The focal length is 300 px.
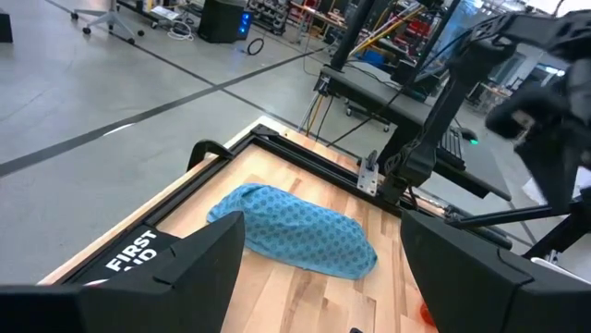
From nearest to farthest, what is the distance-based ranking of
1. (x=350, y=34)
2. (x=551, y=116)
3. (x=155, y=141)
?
(x=551, y=116)
(x=350, y=34)
(x=155, y=141)

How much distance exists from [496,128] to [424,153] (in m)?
0.347

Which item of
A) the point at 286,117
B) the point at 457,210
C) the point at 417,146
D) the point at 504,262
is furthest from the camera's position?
the point at 286,117

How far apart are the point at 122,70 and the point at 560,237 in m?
3.186

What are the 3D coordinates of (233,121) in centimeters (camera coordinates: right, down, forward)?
(-58.6, -43.0, 269.9)

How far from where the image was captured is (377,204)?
0.733 metres

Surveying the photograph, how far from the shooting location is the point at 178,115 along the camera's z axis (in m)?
2.452

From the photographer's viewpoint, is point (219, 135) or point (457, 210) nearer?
point (457, 210)

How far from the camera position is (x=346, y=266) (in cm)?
50.6

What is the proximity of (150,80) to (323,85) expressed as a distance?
7.296 feet

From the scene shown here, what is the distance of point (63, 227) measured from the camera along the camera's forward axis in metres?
1.331

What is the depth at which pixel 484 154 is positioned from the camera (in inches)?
49.80

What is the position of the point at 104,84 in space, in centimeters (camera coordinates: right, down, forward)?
(-158.2, -69.3, 242.7)

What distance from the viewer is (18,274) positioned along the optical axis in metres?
1.120

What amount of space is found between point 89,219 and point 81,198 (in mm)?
152

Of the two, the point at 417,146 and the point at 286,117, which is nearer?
the point at 417,146

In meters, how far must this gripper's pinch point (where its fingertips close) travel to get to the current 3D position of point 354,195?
0.637

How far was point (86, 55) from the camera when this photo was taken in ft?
8.901

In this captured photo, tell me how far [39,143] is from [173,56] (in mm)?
2086

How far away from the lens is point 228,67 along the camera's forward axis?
150.42 inches

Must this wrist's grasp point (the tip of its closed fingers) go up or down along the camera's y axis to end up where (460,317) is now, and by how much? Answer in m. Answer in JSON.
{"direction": "down", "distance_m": 0.018}

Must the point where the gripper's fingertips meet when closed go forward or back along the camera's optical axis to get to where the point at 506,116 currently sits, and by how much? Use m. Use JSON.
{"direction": "forward", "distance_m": 0.183}

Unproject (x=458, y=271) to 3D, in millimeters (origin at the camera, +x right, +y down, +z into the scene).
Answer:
(40, 26, 75)

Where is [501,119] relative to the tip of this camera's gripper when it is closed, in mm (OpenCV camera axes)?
(194, -69, 188)

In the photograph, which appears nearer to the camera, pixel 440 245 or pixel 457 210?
pixel 440 245

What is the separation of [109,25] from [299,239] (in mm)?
4021

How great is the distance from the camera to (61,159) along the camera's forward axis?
1.637 metres
